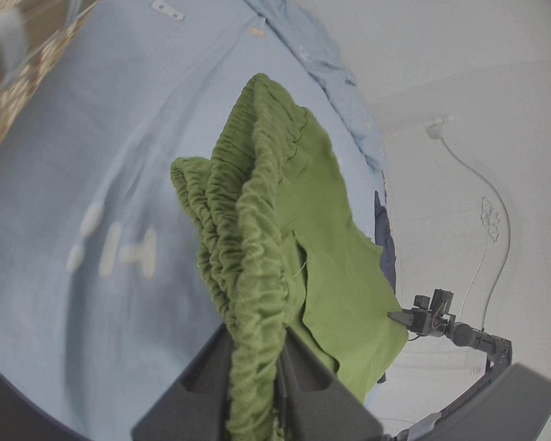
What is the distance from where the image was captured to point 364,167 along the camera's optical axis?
671 mm

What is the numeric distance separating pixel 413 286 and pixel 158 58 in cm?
114.1

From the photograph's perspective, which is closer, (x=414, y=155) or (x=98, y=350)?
(x=98, y=350)

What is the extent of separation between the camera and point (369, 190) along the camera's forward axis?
2.097 feet

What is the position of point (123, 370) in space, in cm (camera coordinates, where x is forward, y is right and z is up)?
(6.2, -7.7, -7.9)

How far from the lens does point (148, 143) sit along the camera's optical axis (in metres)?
0.096

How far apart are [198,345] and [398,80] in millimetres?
1961

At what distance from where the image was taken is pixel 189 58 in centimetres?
13.0

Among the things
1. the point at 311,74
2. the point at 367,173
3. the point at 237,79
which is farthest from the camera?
the point at 367,173

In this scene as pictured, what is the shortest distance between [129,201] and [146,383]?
0.343 feet

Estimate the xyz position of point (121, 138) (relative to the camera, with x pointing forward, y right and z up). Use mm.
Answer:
(83, -88, 48)

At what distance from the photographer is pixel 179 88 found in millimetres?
118

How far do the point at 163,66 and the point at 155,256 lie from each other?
14.7 centimetres

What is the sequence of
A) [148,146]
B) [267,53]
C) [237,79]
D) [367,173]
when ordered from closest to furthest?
[148,146] → [237,79] → [267,53] → [367,173]

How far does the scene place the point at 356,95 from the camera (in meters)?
0.601

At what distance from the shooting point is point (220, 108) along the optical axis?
0.497 ft

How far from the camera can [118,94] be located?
3.19 inches

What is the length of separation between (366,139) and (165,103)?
72.2cm

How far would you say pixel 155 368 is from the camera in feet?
0.250

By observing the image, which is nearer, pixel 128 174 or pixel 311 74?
pixel 128 174

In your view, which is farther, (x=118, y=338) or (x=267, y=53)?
(x=267, y=53)

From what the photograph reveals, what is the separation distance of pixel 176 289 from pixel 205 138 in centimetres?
11.2

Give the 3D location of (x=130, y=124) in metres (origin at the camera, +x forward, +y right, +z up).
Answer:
(0.087, -0.087, 0.060)
